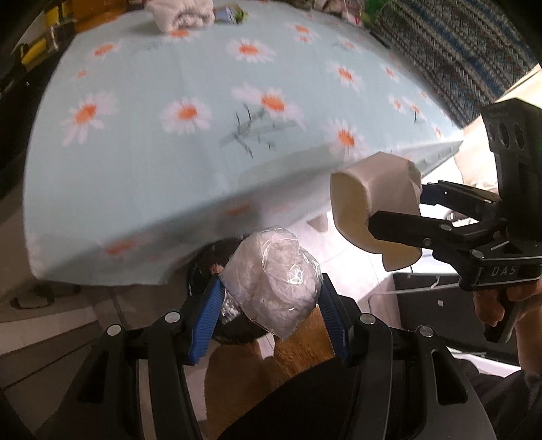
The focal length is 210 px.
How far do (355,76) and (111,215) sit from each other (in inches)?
12.94

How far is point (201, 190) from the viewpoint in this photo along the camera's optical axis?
12.9 centimetres

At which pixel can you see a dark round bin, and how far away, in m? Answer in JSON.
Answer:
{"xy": [206, 260], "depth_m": 0.453}

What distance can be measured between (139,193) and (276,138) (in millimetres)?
109

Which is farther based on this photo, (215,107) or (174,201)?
(215,107)

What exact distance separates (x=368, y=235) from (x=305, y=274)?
54 mm

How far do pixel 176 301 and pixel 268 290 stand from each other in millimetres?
908

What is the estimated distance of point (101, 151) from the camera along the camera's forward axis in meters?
0.110

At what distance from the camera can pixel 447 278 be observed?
73.8cm

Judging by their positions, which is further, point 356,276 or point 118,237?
point 356,276

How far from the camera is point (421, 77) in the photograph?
0.392 metres

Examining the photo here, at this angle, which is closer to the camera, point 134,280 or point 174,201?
point 174,201

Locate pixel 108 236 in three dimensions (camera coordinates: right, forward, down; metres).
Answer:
(-0.104, 0.103, 0.007)

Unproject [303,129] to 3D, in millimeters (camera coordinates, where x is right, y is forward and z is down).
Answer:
(27, 167, -84)

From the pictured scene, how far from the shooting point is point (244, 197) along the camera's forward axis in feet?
0.508

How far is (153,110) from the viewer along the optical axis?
0.129m

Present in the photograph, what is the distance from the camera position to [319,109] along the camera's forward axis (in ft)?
0.591

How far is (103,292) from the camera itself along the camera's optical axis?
71.9 centimetres
